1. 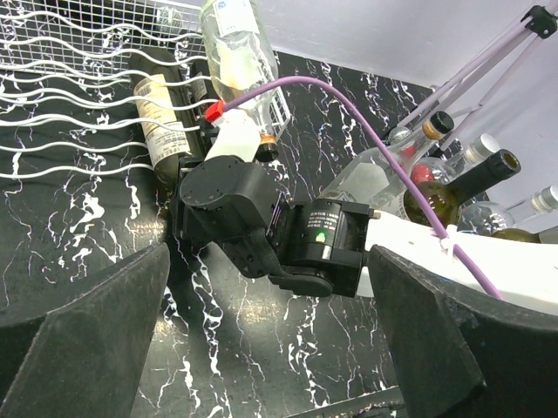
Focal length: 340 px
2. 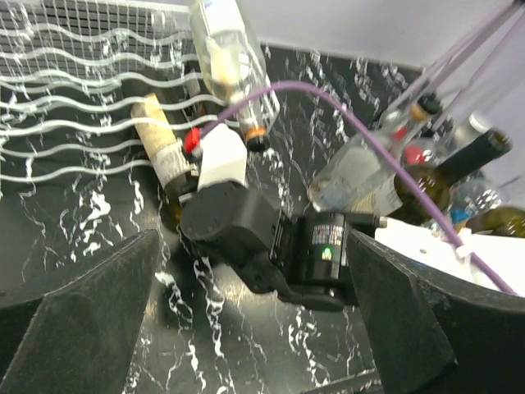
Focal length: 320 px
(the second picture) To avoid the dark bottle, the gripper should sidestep left.
